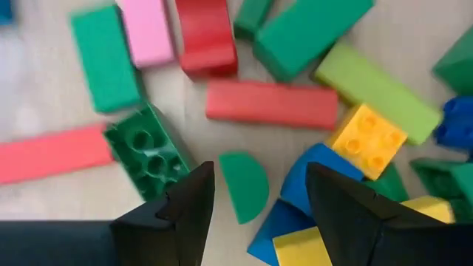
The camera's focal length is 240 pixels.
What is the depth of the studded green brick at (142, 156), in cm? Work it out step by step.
Real span ≈ 2.9 cm
Endpoints: (124, 168), (171, 138)
Span in the image = √((171 - 124)² + (168 - 138)²) = 56 px
Depth = focal length × real span / span in the image = 240 × 2.9 / 56 = 12.4 cm
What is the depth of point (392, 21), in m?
0.150
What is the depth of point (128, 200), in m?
0.152
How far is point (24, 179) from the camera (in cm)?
13.8
